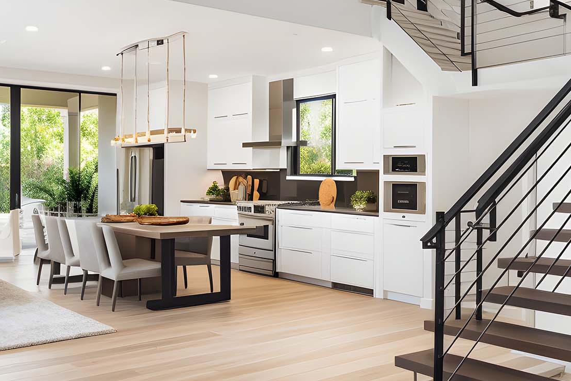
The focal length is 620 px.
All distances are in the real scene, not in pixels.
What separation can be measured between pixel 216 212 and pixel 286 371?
4942 mm

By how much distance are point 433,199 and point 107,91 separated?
543 centimetres

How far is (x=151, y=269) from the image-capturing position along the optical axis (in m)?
5.85

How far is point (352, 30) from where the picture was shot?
6.25 meters

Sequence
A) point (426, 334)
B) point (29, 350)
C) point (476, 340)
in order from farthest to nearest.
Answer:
point (426, 334) → point (29, 350) → point (476, 340)

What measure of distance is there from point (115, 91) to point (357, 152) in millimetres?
4231

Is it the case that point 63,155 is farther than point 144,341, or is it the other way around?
point 63,155

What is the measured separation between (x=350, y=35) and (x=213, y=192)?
3.82m

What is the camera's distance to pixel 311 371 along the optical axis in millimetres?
4076

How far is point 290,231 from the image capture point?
774 cm

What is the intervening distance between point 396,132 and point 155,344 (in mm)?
3403

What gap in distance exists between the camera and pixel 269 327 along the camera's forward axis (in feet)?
17.2

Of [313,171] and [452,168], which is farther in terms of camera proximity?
[313,171]

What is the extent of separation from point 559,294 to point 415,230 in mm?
3069

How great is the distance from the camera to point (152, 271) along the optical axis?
19.2 feet

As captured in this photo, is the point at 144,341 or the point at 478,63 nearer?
the point at 144,341

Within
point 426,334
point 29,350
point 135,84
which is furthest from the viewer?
point 135,84

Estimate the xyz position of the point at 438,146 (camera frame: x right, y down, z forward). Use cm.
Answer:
(149, -43, 630)

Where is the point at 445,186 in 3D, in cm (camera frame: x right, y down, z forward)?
(159, -3, 638)

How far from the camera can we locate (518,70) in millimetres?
5449

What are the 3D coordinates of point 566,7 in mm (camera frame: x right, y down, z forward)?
(2121, -1392, 4981)

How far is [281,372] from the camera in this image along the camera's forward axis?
4.03 m

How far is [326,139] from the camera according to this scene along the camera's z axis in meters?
8.24
